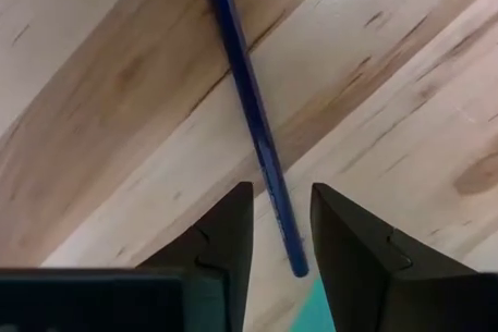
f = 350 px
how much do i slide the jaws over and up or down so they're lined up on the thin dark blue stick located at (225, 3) Left 2.0 cm, up 5.8 cm
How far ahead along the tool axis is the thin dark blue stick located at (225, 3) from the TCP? 2.7 cm
